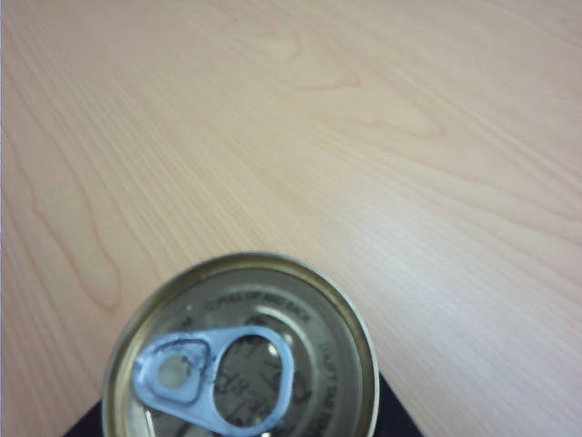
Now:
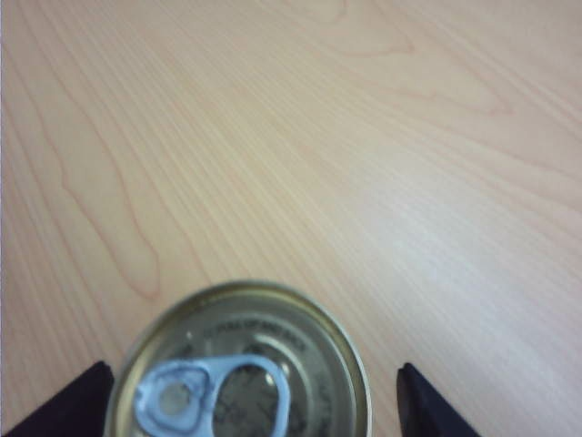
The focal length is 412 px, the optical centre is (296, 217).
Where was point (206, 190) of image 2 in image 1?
[168, 210]
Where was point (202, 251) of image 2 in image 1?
[162, 265]
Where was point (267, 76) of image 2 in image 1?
[228, 108]
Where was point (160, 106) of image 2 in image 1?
[127, 136]
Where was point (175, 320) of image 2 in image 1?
moved
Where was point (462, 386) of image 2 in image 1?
[400, 376]
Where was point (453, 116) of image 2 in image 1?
[394, 140]
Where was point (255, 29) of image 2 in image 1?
[217, 67]
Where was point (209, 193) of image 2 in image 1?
[170, 212]
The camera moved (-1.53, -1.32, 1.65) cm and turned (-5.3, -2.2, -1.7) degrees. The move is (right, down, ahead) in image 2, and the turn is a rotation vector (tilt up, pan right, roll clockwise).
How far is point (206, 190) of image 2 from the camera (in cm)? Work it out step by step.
Match in image 1: (168, 210)
Lens distortion: small
With the camera's turn undone = (168, 210) rotated by (5.3, 2.2, 1.7) degrees = (185, 168)
Disparity in y = 168 − 190 = -22 px
Pixels from centre = 168 − 217 = -49 px
Depth = (focal length × move down − pixels from centre × move ahead) ÷ disparity = (412 × (-1.32) − (-49) × 1.65) ÷ (-22) = (-543.84 − (-80.85)) ÷ (-22) = -462.99 ÷ (-22) = 21.0 cm
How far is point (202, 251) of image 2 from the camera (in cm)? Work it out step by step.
Match in image 1: (162, 265)
Lens distortion: small
With the camera's turn undone = (162, 265) rotated by (5.3, 2.2, 1.7) degrees = (179, 223)
Disparity in y = 223 − 251 = -28 px
Pixels from centre = 223 − 217 = 6 px
Depth = (focal length × move down − pixels from centre × move ahead) ÷ disparity = (412 × (-1.32) − 6 × 1.65) ÷ (-28) = (-543.84 − 9.9) ÷ (-28) = -553.74 ÷ (-28) = 19.8 cm
